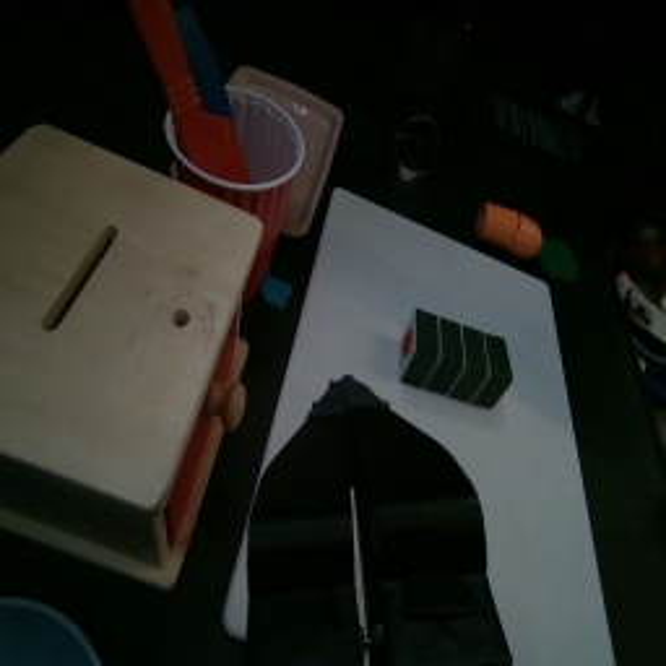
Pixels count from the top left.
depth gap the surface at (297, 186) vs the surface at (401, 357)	0.093 meters.
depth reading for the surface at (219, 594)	0.250 meters.
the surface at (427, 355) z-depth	0.331 meters.
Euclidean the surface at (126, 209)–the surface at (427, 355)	0.231 meters.
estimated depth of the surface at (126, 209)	0.231 meters.
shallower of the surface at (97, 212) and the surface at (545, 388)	The surface at (97, 212).
